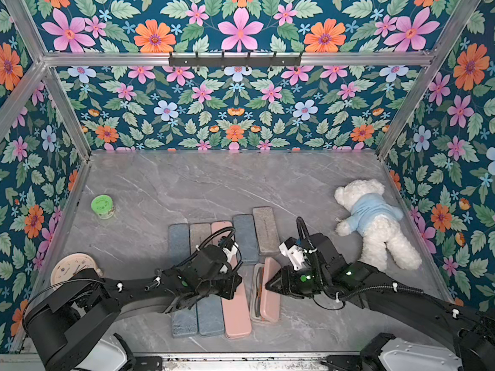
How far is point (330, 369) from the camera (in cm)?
75.0
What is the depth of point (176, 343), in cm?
79.8
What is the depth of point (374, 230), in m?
0.900
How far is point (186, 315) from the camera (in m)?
0.809
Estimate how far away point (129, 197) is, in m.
1.088
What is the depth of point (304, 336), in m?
0.807
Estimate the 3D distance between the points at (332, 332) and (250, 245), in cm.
30.9
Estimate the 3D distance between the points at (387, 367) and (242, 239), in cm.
46.5
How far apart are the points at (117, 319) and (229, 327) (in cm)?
41.7
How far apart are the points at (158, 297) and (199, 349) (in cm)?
31.5
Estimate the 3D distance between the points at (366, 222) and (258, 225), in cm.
32.1
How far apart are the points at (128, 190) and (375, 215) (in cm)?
81.6
